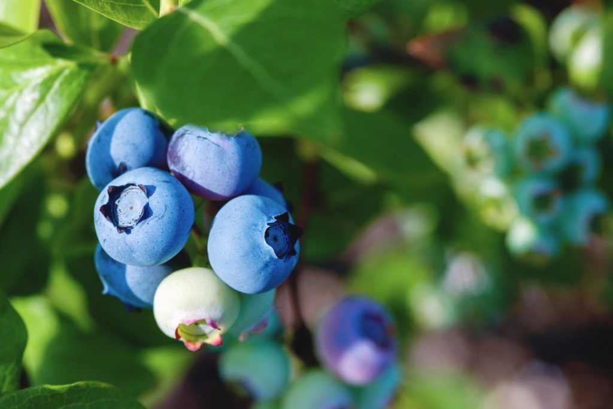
Looking at the picture, what's the actual width of the purple blueberry near <144, 218>? Report lengths in cm. Number only. -> 1.6
Any idea how wide the blueberry cluster near <169, 222> is? Report lengths in cm. Number only. -> 3.0
Find the depth of the blueberry cluster near <169, 222>. Report lengths in cm. Number only. -> 13.7
What length does the blueberry cluster near <169, 222> have? Report lengths in cm. Number only. -> 4.6
How far apart are the purple blueberry near <144, 218> and the blueberry cluster near <169, 222> in real space, point to point? Report lengths in cm. Number only. -> 0.4
